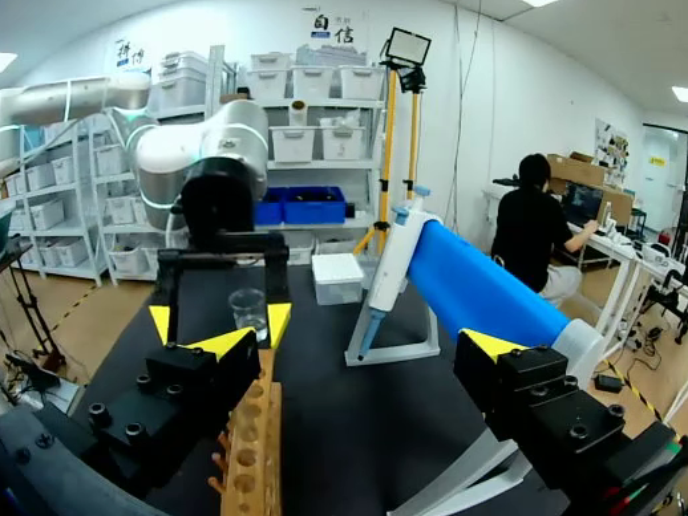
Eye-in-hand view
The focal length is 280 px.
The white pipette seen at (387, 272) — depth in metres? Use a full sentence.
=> Measured from the camera, the white pipette seen at (387, 272) is 0.30 m away.
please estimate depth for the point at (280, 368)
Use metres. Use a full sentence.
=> The distance from the camera to the point at (280, 368) is 0.44 m.
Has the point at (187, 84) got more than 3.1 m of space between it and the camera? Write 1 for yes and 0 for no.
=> 0
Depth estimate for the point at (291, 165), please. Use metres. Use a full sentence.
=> The point at (291, 165) is at a depth of 1.73 m.
